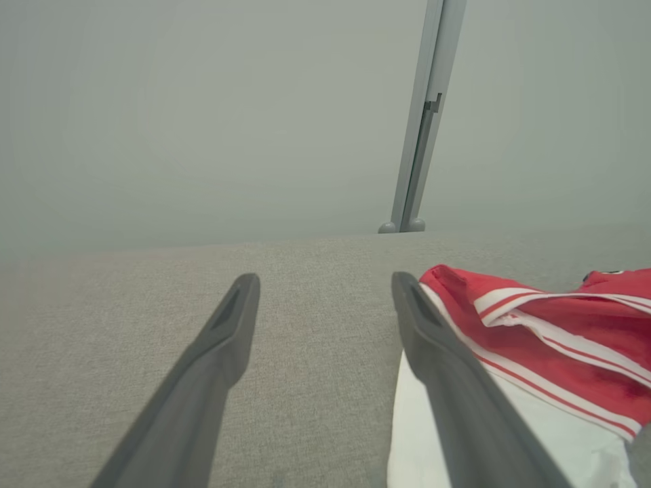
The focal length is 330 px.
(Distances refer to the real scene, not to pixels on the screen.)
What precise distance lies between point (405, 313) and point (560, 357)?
0.199 m

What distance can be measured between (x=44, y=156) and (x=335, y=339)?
1.913 feet

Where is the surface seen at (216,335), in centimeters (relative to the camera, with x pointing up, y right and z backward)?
(-2.2, -2.6, -7.9)

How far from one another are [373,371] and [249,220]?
1.667ft

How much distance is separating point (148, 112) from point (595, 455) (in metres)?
0.661

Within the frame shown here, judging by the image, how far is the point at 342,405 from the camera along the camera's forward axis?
0.658ft

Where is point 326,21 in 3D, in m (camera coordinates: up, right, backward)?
(0.355, 0.001, -0.540)

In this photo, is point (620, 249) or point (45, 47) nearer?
point (620, 249)

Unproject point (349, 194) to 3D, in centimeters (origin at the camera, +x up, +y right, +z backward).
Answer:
(10.2, 5.0, -70.1)

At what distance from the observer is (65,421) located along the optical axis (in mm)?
186

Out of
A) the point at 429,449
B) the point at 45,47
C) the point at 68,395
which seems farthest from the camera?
the point at 45,47

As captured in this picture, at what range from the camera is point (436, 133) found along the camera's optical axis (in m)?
0.685

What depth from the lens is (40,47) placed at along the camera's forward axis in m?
0.467

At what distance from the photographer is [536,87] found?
669 millimetres

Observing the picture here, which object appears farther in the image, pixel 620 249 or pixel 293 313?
pixel 620 249

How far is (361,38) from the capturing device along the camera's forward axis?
562 mm

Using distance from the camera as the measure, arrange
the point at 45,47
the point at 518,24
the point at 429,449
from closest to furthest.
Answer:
the point at 429,449 < the point at 45,47 < the point at 518,24

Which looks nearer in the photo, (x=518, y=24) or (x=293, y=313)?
(x=293, y=313)

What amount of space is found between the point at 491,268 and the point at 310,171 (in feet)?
1.331

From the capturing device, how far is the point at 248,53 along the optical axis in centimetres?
53.7

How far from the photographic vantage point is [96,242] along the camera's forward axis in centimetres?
62.3

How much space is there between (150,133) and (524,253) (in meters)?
0.587

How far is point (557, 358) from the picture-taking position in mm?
220
